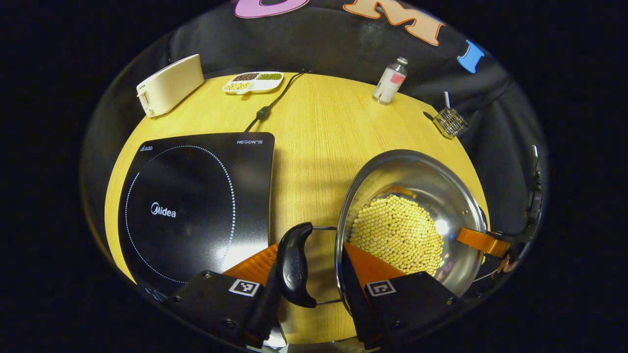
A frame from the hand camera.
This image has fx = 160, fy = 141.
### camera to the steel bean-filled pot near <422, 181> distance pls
19 centimetres

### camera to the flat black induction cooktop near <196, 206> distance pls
12 centimetres

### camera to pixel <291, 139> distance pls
24 centimetres

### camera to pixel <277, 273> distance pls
9 centimetres

